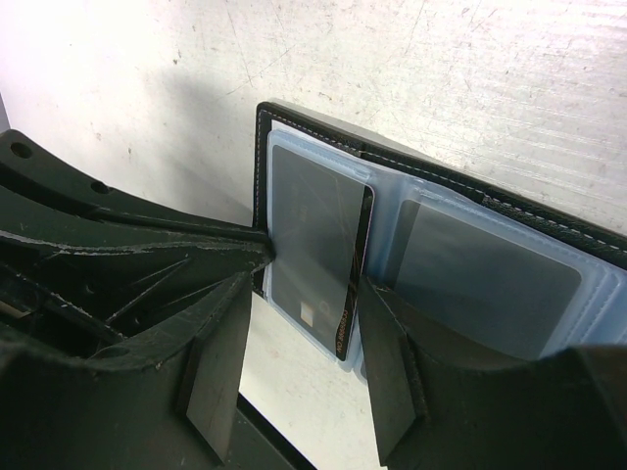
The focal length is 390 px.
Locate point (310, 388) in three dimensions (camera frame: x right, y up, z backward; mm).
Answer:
(-1, -87, -217)

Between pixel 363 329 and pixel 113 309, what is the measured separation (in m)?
0.119

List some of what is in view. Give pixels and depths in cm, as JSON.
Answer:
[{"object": "dark credit card", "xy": [313, 235], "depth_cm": 16.3}]

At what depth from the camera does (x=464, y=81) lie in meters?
0.111

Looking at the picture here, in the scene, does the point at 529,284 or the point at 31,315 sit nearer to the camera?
the point at 529,284

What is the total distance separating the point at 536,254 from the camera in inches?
4.18

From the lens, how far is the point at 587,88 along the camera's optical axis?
0.303 ft

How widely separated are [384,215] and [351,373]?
0.298 ft

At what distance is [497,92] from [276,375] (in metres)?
0.196

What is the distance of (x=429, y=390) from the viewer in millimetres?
64

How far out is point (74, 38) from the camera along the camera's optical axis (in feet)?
0.919

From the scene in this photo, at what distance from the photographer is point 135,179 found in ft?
0.938

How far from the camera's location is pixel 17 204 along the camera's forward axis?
0.464 feet

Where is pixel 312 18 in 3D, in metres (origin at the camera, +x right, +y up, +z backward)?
(0.000, 0.078, -0.139)

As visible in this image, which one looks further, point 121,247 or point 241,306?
point 121,247

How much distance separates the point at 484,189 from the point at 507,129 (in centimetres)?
1.8

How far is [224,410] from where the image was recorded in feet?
0.342

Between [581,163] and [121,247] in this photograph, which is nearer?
[581,163]
